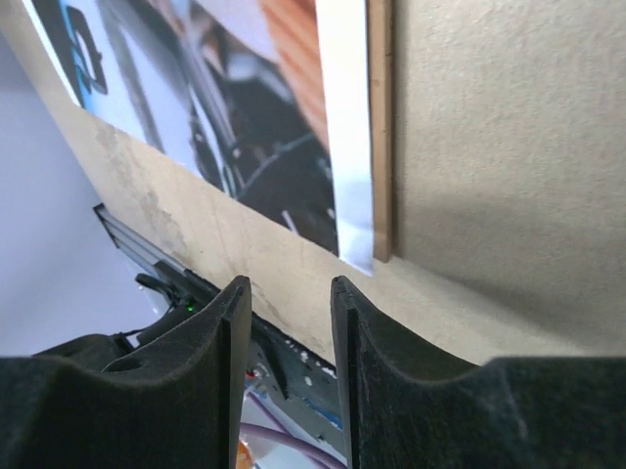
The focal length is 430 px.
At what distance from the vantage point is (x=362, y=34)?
10.4cm

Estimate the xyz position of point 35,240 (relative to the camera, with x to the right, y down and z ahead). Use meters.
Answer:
(-0.361, 0.008, 0.533)

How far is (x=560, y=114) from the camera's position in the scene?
85mm

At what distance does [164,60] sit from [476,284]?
16.0 cm

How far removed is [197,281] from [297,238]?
20.7 centimetres

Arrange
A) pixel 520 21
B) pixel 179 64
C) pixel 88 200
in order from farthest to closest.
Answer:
pixel 88 200, pixel 179 64, pixel 520 21

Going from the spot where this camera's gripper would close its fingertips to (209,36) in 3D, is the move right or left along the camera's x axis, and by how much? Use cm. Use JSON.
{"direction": "left", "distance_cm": 3.0}

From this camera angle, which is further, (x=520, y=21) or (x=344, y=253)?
(x=344, y=253)

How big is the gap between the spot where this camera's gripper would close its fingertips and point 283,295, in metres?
0.105

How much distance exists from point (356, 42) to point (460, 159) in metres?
0.039

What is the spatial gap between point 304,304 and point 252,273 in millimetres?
48

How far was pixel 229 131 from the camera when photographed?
0.592ft

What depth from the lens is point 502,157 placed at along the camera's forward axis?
0.100 meters

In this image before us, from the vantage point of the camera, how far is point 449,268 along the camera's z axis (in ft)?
0.437

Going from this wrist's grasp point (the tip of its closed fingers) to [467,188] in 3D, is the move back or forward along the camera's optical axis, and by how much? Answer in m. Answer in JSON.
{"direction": "back", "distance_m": 0.038}

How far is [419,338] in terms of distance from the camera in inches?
3.62

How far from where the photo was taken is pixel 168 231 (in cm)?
36.3

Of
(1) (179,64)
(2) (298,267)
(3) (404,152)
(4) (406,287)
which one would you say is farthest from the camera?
(2) (298,267)

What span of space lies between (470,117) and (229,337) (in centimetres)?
7.5

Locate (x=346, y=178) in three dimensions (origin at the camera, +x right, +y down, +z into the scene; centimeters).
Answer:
(1.1, -1.8, 13.8)

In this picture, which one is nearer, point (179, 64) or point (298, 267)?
point (179, 64)

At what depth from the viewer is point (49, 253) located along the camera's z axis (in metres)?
0.548

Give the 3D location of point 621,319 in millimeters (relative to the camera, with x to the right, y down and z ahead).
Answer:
(72, 20, 101)

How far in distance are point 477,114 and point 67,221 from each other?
583 millimetres

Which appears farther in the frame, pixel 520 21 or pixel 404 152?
pixel 404 152

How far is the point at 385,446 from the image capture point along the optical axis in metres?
0.063

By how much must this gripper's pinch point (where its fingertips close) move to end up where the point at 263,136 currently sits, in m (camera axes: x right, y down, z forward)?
(-0.011, -0.055, 0.013)
